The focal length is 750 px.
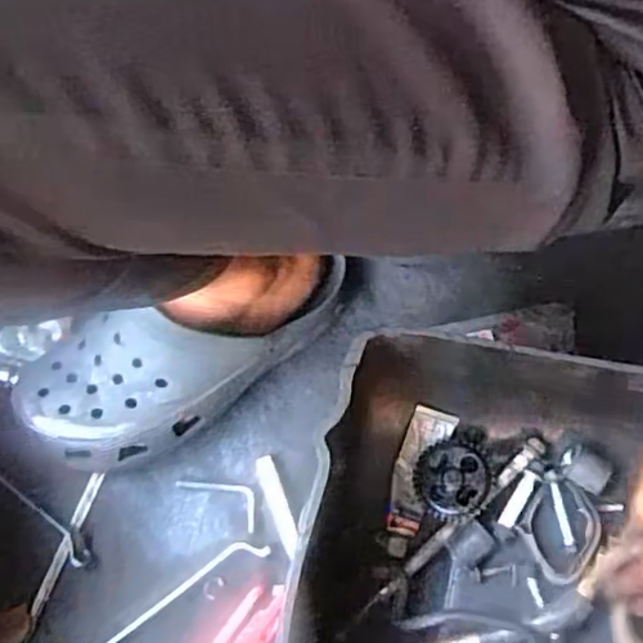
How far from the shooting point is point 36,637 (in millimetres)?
562

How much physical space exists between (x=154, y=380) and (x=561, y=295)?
0.324m

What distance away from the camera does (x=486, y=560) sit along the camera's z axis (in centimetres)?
53.7

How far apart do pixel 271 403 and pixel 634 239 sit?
31.8 centimetres

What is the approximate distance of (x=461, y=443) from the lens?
0.557 m

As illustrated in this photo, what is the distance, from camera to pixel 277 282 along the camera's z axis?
1.886ft

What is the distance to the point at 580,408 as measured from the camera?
21.89 inches

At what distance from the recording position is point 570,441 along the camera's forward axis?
0.553 meters

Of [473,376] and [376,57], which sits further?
[473,376]

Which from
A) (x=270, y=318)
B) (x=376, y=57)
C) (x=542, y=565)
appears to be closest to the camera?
(x=376, y=57)

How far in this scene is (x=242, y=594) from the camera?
0.563 m

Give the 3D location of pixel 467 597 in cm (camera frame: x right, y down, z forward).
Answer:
(10.6, 20.0, 53.0)

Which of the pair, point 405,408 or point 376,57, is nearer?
point 376,57

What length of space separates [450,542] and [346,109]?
37.4 cm

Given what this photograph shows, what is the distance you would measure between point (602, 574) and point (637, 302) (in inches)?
8.56

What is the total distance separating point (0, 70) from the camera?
0.196 meters

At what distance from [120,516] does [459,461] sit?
0.269 meters

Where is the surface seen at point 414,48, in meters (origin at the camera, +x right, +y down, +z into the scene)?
(0.032, -0.092, 0.262)

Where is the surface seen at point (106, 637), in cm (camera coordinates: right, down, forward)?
(-16.3, 24.0, 56.6)

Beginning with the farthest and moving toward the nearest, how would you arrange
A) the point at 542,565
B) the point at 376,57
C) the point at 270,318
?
the point at 270,318 → the point at 542,565 → the point at 376,57

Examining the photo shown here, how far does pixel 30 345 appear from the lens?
64.1 centimetres

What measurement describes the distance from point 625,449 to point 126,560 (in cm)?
39.0
